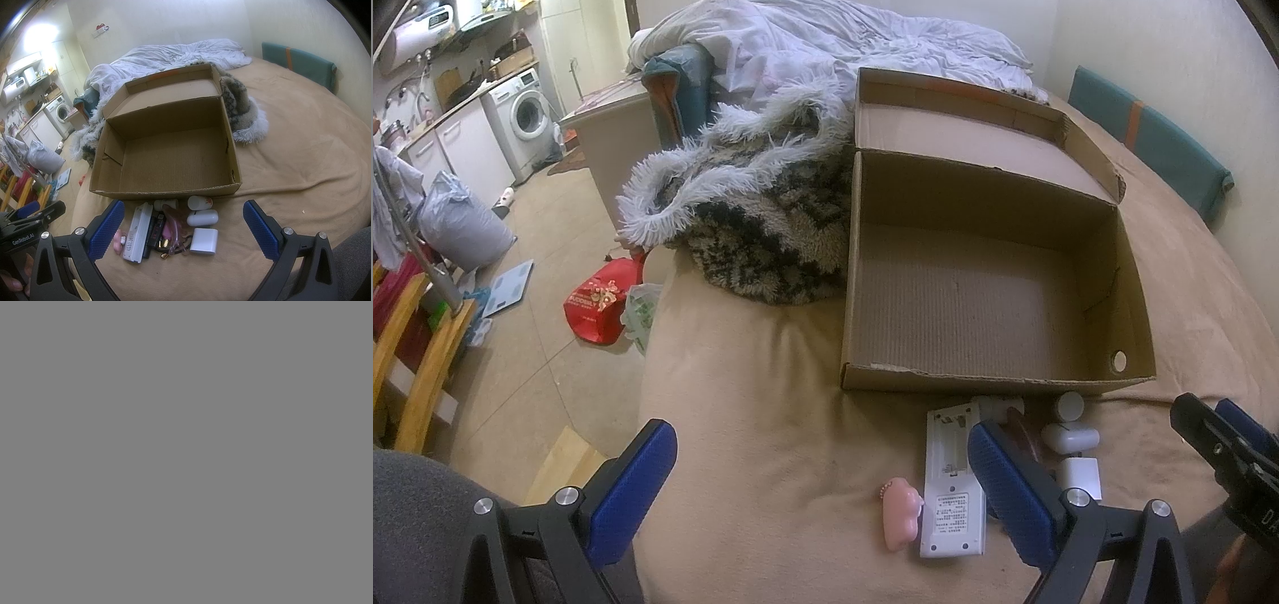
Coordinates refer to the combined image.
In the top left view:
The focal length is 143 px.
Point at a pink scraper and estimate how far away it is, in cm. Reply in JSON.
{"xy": [172, 225], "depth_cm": 24.4}
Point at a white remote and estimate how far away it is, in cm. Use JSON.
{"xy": [136, 233], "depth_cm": 22.4}
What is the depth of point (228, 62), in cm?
90.1
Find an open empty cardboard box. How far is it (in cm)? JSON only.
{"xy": [166, 162], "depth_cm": 34.4}
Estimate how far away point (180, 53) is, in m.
1.20
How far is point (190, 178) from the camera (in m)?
0.31
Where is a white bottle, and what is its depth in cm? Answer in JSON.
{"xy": [199, 203], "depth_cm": 24.3}
